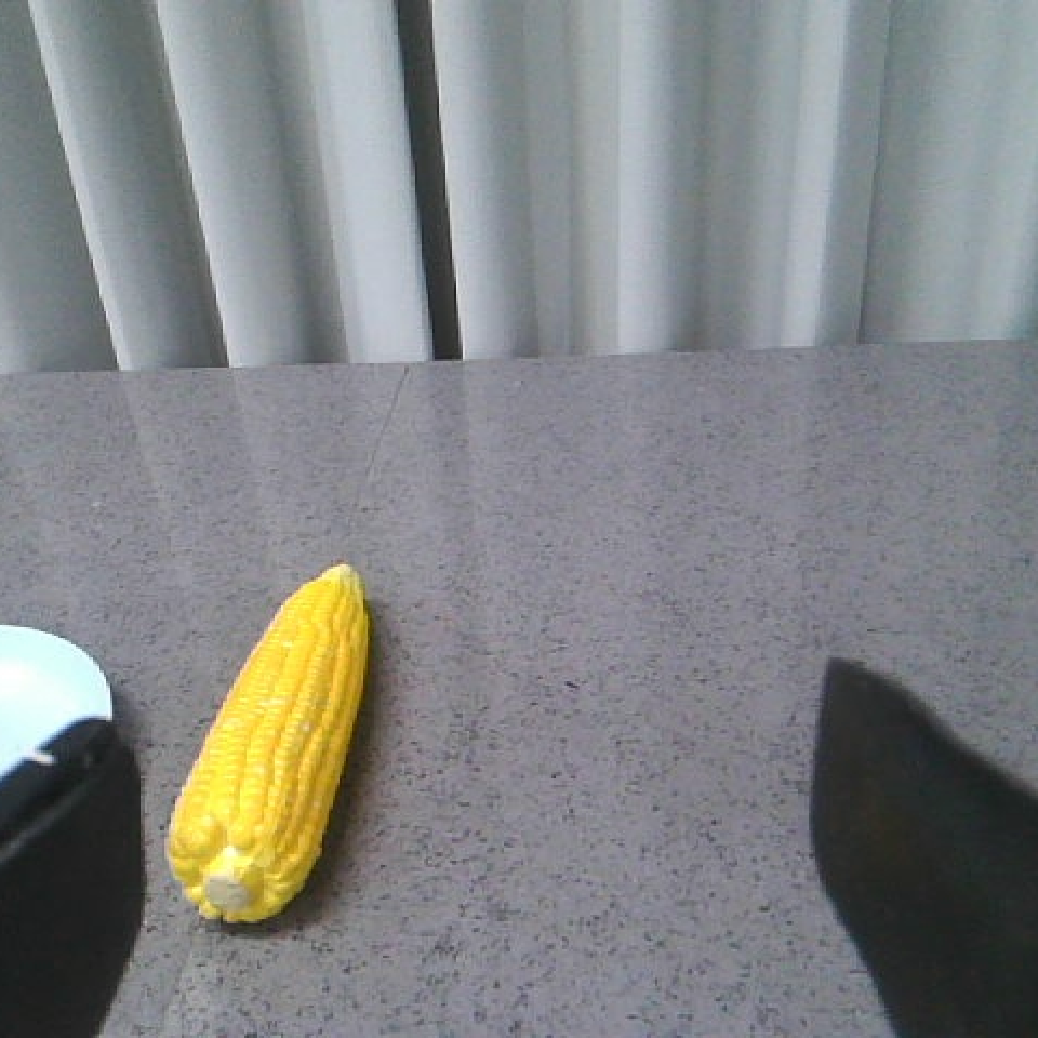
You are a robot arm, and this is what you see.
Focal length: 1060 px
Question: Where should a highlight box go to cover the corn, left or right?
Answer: left

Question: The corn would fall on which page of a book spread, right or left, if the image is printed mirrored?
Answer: right

